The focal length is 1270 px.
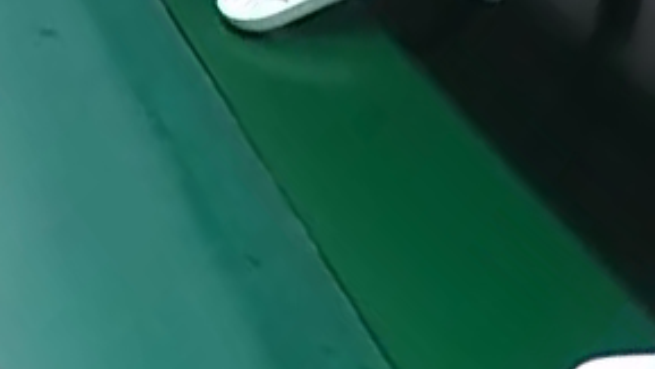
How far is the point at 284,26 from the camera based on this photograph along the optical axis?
81.4 centimetres

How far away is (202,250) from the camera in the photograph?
0.56 meters

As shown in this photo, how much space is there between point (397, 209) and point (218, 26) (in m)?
0.19

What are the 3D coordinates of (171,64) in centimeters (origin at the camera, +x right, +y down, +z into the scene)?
(-8.7, -6.7, 69.8)

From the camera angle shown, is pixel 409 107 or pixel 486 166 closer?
pixel 486 166

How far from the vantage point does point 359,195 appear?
679 mm

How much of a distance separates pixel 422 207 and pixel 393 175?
32 mm

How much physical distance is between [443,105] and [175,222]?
206 mm

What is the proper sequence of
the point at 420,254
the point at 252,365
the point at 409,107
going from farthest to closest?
the point at 409,107
the point at 420,254
the point at 252,365

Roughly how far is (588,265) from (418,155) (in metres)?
0.14

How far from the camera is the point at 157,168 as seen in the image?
62.7 centimetres

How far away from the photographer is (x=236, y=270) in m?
0.55

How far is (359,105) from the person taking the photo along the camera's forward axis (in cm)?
74.1

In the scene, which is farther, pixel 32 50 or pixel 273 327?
pixel 32 50

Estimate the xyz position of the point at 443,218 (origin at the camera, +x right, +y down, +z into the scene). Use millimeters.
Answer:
(59, 17, 654)

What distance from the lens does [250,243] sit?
1.819 ft

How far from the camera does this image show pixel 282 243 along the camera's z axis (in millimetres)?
549

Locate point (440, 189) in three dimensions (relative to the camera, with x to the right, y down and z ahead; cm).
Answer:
(5.9, 0.2, 66.8)

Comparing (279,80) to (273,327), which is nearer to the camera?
(273,327)

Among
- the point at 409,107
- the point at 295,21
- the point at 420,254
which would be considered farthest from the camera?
the point at 295,21

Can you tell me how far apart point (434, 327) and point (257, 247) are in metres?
0.10

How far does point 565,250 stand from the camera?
1.955 ft

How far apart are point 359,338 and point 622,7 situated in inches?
67.40
